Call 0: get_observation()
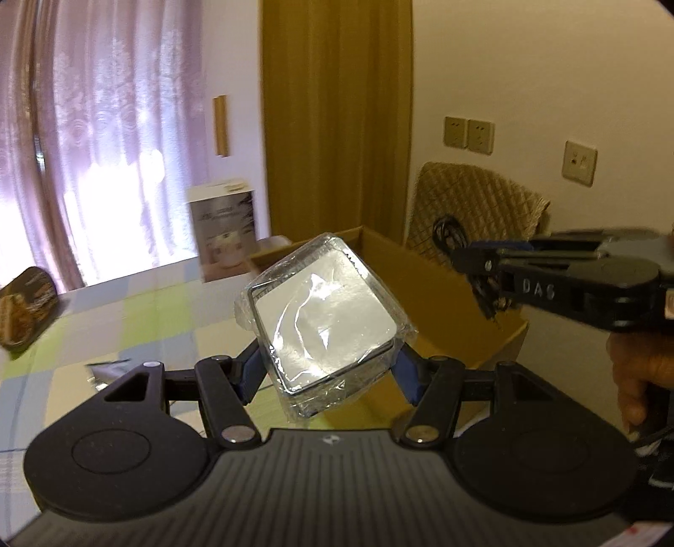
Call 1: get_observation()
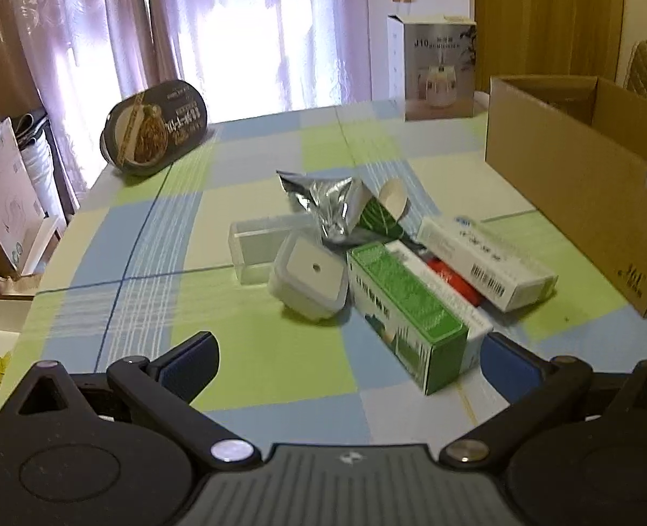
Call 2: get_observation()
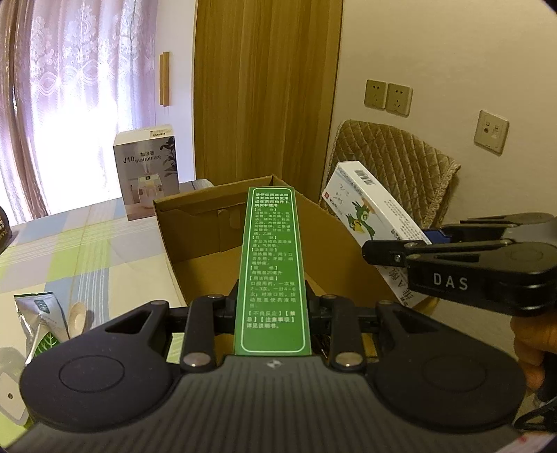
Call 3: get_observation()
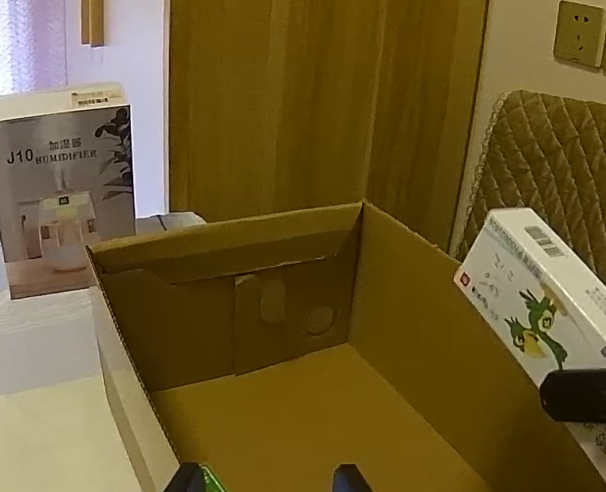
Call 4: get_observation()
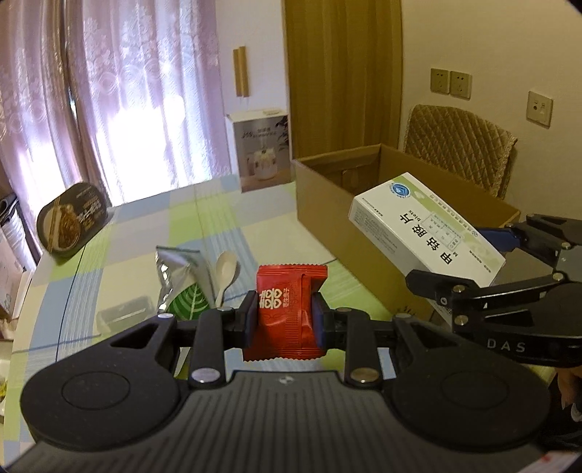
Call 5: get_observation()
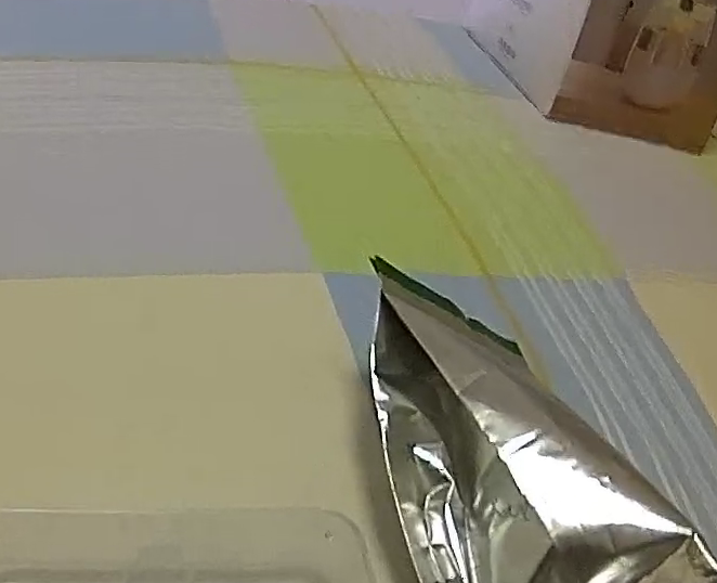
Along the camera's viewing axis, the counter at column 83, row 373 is 21.5cm out.
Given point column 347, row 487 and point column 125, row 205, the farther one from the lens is point column 125, row 205.
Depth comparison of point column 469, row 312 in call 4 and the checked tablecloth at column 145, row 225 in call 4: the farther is the checked tablecloth at column 145, row 225 in call 4.
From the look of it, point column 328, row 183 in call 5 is 33.0cm from the camera.
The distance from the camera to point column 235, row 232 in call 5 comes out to 28.6cm.
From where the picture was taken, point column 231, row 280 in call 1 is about 38.5cm away.
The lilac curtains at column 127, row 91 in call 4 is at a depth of 111.1cm.
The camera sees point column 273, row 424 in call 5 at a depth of 22.2cm.
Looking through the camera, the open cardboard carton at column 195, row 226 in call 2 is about 41.1cm away.
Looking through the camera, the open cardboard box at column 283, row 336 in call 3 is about 45.7cm away.
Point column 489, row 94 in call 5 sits 46.3cm from the camera.
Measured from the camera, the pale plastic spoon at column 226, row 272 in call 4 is 41.1cm away.
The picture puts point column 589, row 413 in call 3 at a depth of 18.3cm.
